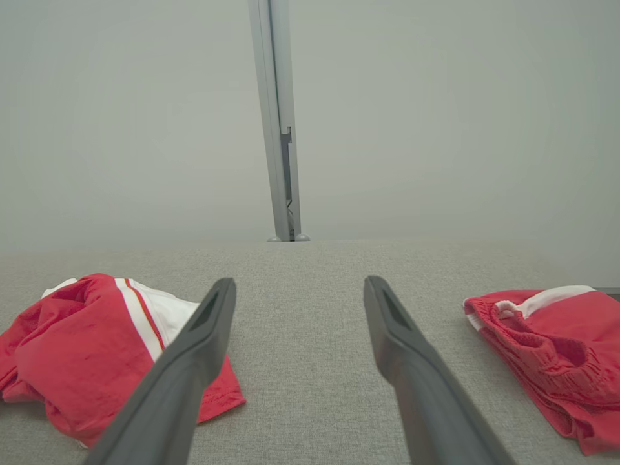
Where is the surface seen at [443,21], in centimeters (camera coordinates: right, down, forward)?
(24.9, -39.5, 63.1)

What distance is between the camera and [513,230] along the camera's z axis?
0.806 metres

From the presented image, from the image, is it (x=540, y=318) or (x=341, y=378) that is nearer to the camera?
(x=341, y=378)

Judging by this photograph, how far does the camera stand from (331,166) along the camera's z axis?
0.757 m

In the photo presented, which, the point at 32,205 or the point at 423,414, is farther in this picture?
the point at 32,205

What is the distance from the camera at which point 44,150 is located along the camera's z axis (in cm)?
74.2

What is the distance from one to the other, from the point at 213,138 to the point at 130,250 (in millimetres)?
336

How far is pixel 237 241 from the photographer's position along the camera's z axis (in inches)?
32.81

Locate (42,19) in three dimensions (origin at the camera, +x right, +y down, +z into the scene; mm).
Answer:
(-542, -435, 630)

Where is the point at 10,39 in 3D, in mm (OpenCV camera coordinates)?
(-633, -410, 644)

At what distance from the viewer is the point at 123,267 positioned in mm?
452

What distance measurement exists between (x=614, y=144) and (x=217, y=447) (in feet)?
3.091

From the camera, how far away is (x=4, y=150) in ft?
2.438

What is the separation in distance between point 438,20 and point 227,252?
1.913 ft

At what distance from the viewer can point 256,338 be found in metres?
0.301

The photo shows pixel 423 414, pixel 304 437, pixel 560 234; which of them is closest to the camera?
pixel 423 414

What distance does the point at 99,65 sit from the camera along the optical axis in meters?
0.667

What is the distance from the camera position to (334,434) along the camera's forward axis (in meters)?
0.217

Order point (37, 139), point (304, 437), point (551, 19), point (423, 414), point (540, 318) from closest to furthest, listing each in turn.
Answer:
point (423, 414), point (304, 437), point (540, 318), point (551, 19), point (37, 139)

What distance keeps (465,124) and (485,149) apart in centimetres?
7.4

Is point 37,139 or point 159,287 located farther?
point 37,139

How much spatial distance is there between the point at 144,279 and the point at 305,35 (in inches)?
21.52

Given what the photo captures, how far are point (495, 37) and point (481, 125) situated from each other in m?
0.161
